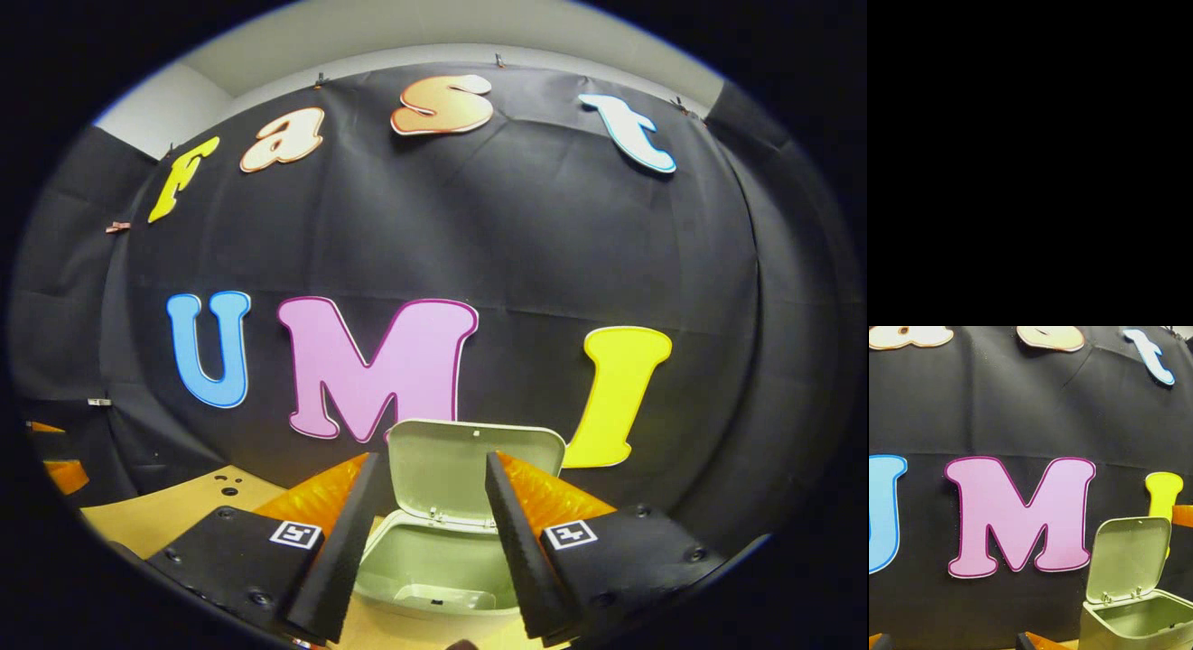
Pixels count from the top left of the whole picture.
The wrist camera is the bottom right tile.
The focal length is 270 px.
Q1. The pale green garbage bin at <1138, 625> is how far from the surface at <950, 454>? Use a full sentence.
A1. The surface at <950, 454> and the pale green garbage bin at <1138, 625> sit about 629mm from each other.

Q2. State how much farther from the camera the surface at <1011, 393> is than the surface at <869, 469>. Use a full sentence.
A2. Along the optical axis, the surface at <1011, 393> lies beyond the surface at <869, 469> by 124mm.

Q3. The surface at <869, 469> is how far from the surface at <1093, 364>? Use a full sentence.
A3. The vector from the surface at <1093, 364> to the surface at <869, 469> has a length of 684mm.

Q4. What distance separates the surface at <1153, 600> from the surface at <1035, 344>? Use a full sentence.
A4. The surface at <1153, 600> and the surface at <1035, 344> are 774mm apart.

Q5. Could you check if the pale green garbage bin at <1138, 625> is closer to the camera than 200mm? Yes or no?
A5. No.

